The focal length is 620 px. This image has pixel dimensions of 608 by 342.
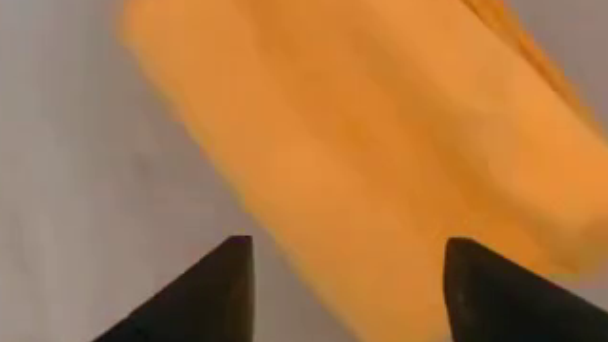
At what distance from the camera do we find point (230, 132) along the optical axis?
19.1cm

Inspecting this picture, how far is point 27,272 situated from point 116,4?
0.105 m

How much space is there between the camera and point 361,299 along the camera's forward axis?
17.7 centimetres

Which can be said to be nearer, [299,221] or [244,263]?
[244,263]

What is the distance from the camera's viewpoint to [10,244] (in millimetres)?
232

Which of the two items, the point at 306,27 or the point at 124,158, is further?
the point at 124,158

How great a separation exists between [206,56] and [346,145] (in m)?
0.054

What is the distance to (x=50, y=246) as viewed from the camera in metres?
0.228

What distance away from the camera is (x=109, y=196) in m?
0.225

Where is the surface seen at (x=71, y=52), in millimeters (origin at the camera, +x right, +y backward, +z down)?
(-89, -236, -45)

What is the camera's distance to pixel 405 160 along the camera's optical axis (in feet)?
0.583

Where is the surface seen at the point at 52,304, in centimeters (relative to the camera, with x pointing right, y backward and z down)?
(-9.1, -22.5, 4.9)

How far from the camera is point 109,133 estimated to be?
228mm

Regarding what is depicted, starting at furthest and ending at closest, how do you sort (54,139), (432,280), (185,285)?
(54,139) > (432,280) > (185,285)

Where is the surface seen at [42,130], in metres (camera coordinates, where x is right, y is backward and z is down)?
(-0.099, -0.235, -0.016)

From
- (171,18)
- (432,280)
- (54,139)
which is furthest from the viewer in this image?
(54,139)

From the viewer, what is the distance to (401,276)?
0.175m

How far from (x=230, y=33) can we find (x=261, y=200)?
0.054 m

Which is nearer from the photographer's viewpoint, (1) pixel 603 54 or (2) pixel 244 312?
(2) pixel 244 312

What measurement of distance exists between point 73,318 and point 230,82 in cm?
10.4

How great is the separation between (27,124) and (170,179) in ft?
0.210

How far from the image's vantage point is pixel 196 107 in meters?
0.194

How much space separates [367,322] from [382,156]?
0.155ft
